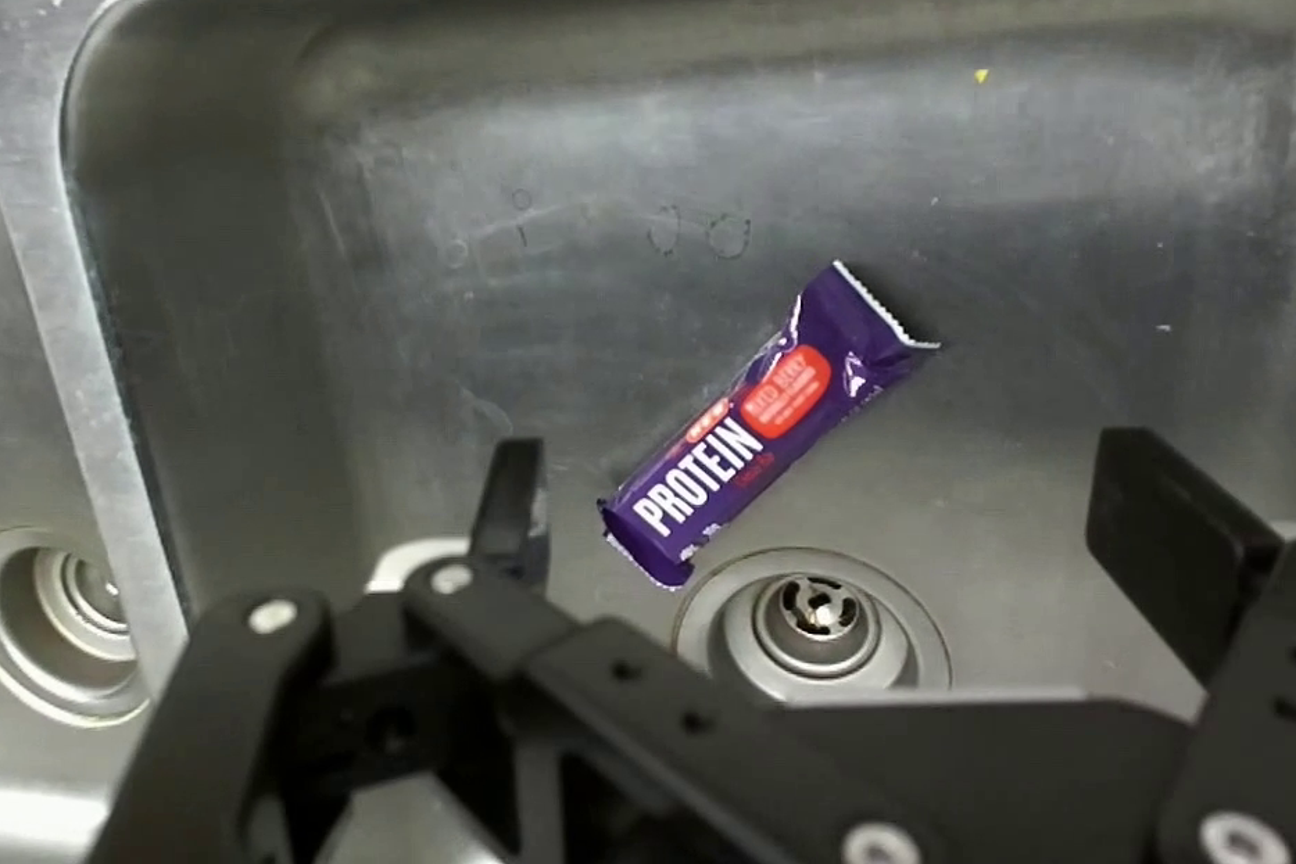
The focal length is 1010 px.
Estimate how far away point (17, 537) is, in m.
0.507
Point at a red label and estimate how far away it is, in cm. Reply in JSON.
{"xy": [776, 405], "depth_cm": 36.4}
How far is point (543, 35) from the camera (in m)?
0.344
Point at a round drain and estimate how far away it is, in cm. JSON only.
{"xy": [42, 595], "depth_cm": 53.8}
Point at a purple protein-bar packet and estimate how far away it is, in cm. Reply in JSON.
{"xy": [837, 352], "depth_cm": 35.7}
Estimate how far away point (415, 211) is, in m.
0.384
